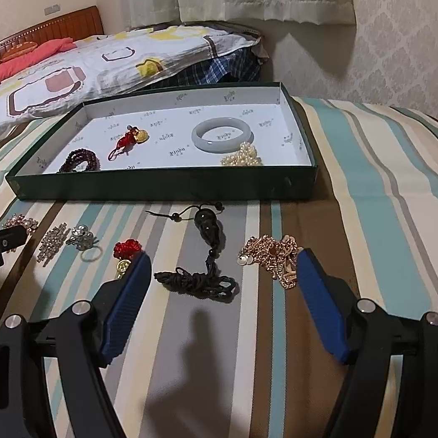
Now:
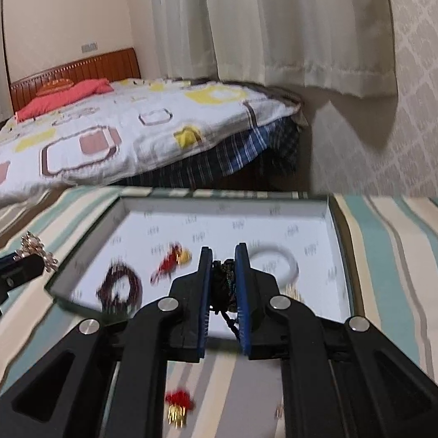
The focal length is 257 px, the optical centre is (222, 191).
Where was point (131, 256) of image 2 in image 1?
[90, 146]
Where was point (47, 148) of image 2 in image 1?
[13, 93]
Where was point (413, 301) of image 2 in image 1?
[378, 164]
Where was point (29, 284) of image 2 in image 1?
out of view
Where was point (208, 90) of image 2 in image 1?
[170, 31]
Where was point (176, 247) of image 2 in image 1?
[134, 128]
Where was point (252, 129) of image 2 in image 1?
[212, 59]
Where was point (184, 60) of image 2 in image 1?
[147, 9]
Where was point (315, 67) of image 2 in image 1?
[274, 2]
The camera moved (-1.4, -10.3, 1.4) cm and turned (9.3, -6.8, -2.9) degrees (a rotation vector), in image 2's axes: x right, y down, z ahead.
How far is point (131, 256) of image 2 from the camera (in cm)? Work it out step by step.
Same point in image 1: (90, 146)
Lens distortion: too large to triangulate
Depth by eye ≈ 31.9 cm
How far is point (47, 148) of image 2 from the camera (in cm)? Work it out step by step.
Same point in image 1: (13, 93)
Lens distortion: too large to triangulate
Depth by eye ≈ 66.7 cm
